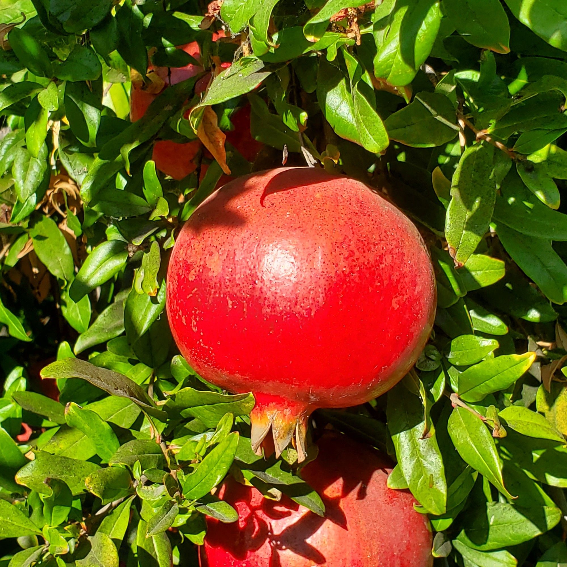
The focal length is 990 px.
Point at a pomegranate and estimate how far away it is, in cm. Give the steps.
Position in the image: (298, 296)
Edge pixels: (169, 271), (432, 319)
Apparent size = √((432 - 169)² + (319 - 271)²) = 267 px
True size ≈ 9.2 cm
Depth = focal length · true size / apparent size = 990 · 9.2 / 267 = 34.1 cm
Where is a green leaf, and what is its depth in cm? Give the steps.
Position in the image: (416, 450)
Edge pixels: (395, 387), (438, 513)
Apparent size = √((438 - 395)² + (513 - 387)²) = 133 px
True size ≈ 5.2 cm
Depth = focal length · true size / apparent size = 990 · 5.2 / 133 = 38.7 cm
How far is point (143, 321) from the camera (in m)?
0.395
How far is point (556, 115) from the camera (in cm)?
33.9
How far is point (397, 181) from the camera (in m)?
0.401
